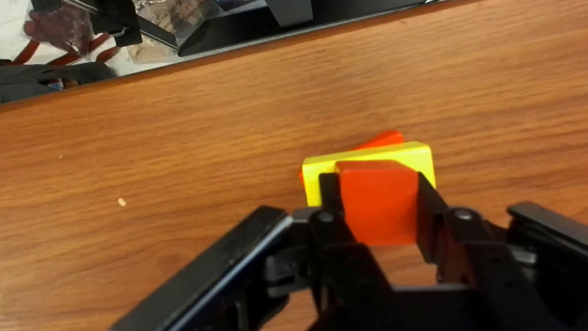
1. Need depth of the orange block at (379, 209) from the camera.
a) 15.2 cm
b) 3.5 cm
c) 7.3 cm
a
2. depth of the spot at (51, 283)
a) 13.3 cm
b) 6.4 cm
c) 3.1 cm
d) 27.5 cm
d
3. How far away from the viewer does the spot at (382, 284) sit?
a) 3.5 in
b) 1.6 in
a
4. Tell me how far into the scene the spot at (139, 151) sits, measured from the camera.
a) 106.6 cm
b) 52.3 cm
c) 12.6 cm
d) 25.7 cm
d
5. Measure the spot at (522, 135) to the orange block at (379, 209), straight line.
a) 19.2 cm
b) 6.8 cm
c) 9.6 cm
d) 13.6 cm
d
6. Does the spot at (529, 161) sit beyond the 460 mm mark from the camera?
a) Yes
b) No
b
